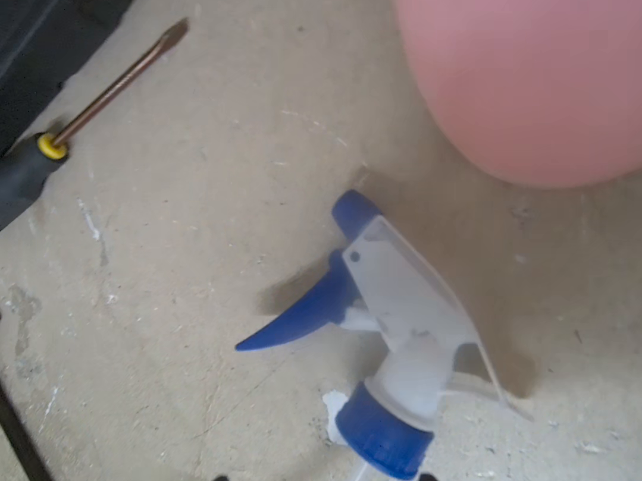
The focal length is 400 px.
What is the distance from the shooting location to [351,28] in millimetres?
160

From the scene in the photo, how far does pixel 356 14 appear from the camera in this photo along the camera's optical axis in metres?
0.160

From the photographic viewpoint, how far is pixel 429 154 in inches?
5.75

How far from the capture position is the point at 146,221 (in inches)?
8.09

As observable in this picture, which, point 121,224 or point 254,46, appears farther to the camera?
point 121,224

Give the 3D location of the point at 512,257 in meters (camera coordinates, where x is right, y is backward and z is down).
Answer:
(0.064, -0.134, 0.005)

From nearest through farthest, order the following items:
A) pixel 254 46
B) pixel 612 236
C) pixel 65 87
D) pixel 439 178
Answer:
pixel 612 236 < pixel 439 178 < pixel 254 46 < pixel 65 87

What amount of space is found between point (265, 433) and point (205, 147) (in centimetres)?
12.5

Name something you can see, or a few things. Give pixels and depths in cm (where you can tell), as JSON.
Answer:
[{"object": "nozzle", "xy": [394, 317], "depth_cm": 13.2}, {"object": "pink bottle", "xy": [586, 40]}, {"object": "blue collar", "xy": [382, 440], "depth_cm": 12.1}]

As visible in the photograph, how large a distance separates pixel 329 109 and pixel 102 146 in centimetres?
13.4

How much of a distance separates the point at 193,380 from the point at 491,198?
0.153 meters

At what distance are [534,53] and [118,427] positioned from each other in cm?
24.2

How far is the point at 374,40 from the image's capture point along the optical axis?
0.156 m

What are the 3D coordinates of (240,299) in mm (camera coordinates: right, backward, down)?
(-37, -180, 25)

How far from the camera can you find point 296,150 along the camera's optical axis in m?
0.169

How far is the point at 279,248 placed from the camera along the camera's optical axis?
0.172m

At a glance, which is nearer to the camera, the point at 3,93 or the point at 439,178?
the point at 439,178

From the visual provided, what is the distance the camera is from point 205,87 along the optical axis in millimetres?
191
